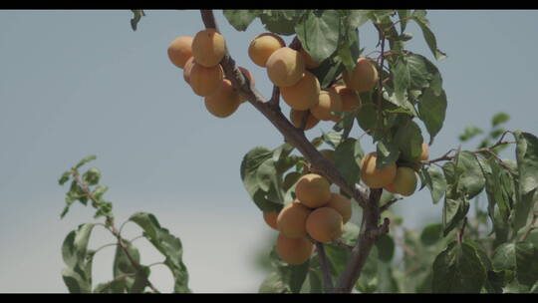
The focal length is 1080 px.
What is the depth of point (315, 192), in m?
1.217
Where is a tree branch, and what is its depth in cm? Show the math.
Pixel: (283, 122)
Edge pixels: (201, 10), (363, 205)
Size in the image = sqrt((363 - 201)^2 + (205 - 10)^2) = 254 px
Real size ≈ 27.0 cm
Distance from the camera = focal length * real size / size in the image = 1080 * 27.0 / 254 = 114.8 cm
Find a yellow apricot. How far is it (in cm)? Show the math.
Pixel: (285, 67)
Edge pixels: (276, 85), (294, 50)
Size in the image = sqrt((294 - 276)^2 + (85 - 50)^2) = 39 px
Real size ≈ 4.0 cm
Distance from the camera = focal length * real size / size in the image = 1080 * 4.0 / 39 = 110.8 cm
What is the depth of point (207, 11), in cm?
112.1
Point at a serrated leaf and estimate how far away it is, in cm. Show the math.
Pixel: (432, 111)
Edge pixels: (430, 88), (430, 144)
Size in the image = 144 - 88 = 56 px
Real size ≈ 5.8 cm
Distance from the camera = focal length * real size / size in the image = 1080 * 5.8 / 56 = 111.9 cm
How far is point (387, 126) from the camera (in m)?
1.145
